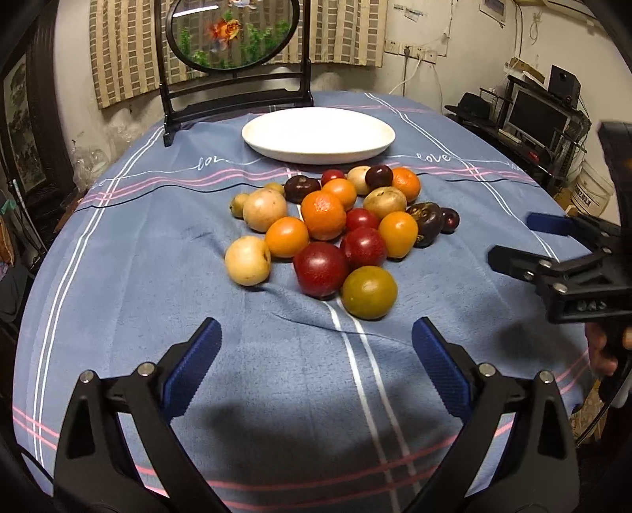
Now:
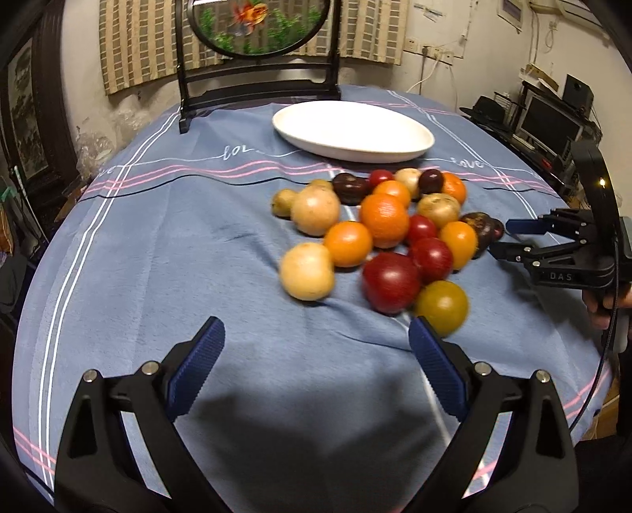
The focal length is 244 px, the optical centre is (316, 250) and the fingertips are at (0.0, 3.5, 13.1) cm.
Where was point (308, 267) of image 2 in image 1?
[244, 256]
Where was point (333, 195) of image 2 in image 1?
[279, 195]
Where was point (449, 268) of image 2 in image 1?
[381, 255]
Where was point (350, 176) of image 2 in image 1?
[303, 178]
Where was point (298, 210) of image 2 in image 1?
[247, 210]
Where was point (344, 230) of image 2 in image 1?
[282, 225]
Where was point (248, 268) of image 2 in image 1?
[206, 261]
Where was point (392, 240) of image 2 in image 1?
[329, 232]
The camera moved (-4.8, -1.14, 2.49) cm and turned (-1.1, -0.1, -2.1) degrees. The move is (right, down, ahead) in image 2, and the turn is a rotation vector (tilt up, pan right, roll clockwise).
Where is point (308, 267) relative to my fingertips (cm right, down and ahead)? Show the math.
Same point in image 1: (244, 256)
Lens distortion: small
Corrected for the turn = (244, 256) rotated by (1.1, 0.1, 2.1) degrees = (244, 249)
Disparity in x = 244 - 308 = -64 px
Pixels from centre = 244 - 316 = -72 px
Depth = (focal length × move right - pixels from centre × move ahead) / disparity = (244 × (-4.8) - (-72) × 2.49) / (-64) = (-1171.2 - (-179.28)) / (-64) = -991.92 / (-64) = 15.5 cm
Right of the camera = (x - centre x) × depth / focal length = (308 - 316) × 15.5 / 244 = -0.5 cm
Down from the camera = (y - centre y) × depth / focal length = (267 - 250) × 15.5 / 244 = 1.1 cm
Offset = (right, down, depth) - fingertips = (-0.5, 1.1, 15.5) - (0.0, 3.5, 13.1) = (-0.5, -2.4, 2.4) cm
Between the fingers? no
